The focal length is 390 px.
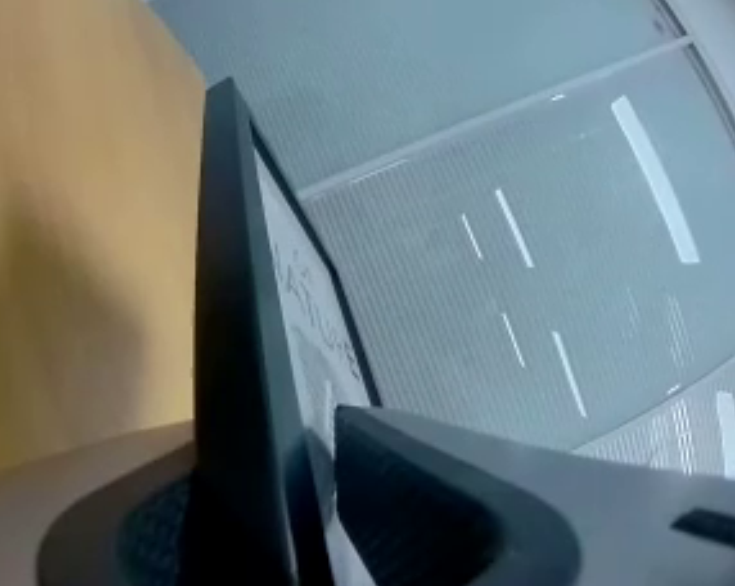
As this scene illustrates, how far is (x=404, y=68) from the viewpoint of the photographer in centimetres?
118.2

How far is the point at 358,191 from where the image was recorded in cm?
120.2

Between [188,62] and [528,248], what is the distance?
3.485 ft

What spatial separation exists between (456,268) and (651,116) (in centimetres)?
89.3

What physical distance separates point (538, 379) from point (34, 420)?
1.275 m

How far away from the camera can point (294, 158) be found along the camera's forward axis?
1210mm

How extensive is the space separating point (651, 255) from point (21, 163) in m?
1.523

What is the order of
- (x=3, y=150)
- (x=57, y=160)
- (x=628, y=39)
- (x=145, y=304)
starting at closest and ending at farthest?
(x=3, y=150) → (x=57, y=160) → (x=145, y=304) → (x=628, y=39)

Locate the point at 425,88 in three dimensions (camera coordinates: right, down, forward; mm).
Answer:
(209, -667, 1182)

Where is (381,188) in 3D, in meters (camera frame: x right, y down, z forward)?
(0.049, -0.325, 1.198)

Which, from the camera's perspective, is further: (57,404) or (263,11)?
(263,11)

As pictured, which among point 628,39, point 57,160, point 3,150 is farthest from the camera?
point 628,39

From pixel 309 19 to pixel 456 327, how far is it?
118.9 cm

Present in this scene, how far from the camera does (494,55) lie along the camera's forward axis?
3.827ft

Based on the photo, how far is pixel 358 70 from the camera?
1.188 meters

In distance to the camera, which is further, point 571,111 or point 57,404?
point 571,111

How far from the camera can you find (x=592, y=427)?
1.202 metres

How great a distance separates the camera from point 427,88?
1.182 meters

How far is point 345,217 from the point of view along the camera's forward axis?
1.206 meters

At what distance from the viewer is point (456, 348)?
120.8cm

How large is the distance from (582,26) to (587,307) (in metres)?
0.983

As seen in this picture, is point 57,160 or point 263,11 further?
point 263,11

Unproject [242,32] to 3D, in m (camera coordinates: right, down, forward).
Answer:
(-0.447, -0.973, 1.197)
